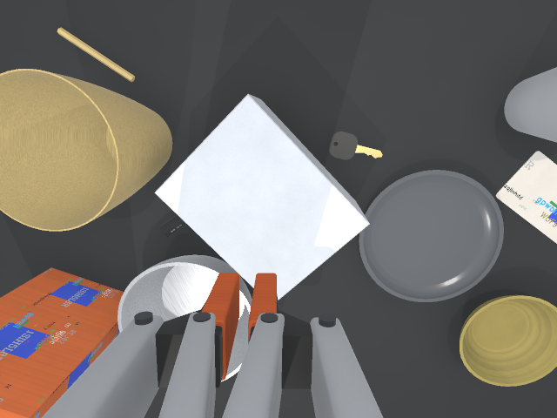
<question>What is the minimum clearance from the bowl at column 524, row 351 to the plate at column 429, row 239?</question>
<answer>0.017 m</answer>
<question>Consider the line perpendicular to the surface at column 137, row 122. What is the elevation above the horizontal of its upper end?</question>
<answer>6°</answer>
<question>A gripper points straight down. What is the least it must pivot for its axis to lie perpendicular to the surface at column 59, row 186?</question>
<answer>84°</answer>
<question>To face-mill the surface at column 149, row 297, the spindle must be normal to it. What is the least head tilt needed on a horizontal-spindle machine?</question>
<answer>20°</answer>
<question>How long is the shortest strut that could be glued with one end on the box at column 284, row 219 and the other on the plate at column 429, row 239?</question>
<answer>0.012 m</answer>
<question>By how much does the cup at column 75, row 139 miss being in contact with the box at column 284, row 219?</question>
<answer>0.011 m</answer>
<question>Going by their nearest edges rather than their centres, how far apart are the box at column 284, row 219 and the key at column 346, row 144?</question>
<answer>0.013 m</answer>
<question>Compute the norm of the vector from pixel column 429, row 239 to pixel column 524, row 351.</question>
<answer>0.160 m</answer>
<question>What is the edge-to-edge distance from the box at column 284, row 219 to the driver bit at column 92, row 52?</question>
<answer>0.096 m</answer>
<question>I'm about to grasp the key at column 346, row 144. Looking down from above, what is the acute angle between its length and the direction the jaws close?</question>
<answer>13°</answer>
